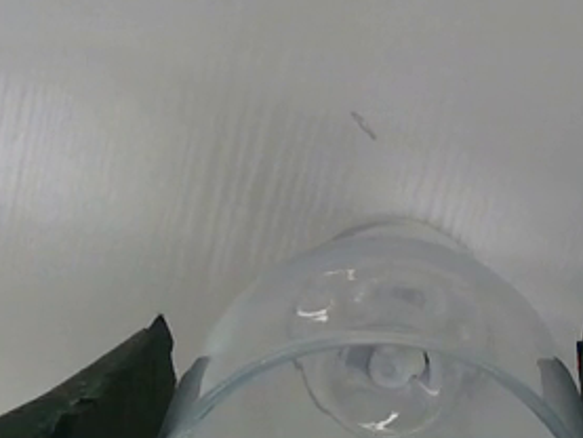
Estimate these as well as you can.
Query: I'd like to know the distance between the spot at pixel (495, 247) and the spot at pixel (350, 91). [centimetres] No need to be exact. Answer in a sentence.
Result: The distance separating the spot at pixel (495, 247) and the spot at pixel (350, 91) is roughly 8cm.
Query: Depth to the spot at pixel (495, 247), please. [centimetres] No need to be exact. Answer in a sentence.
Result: The camera is separated from the spot at pixel (495, 247) by 30cm.
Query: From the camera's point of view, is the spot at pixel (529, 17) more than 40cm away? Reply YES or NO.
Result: NO
